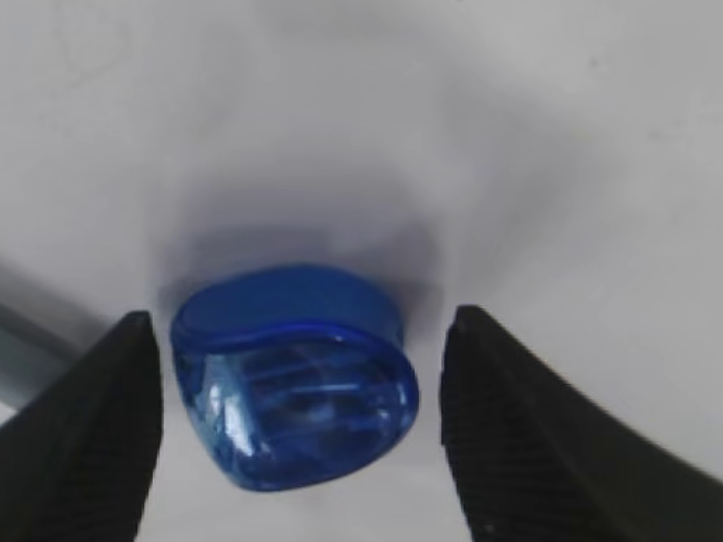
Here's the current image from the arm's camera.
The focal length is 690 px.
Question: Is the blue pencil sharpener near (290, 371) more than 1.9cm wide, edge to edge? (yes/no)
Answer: Yes

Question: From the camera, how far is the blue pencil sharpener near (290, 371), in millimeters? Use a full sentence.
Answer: The camera is separated from the blue pencil sharpener near (290, 371) by 105mm.

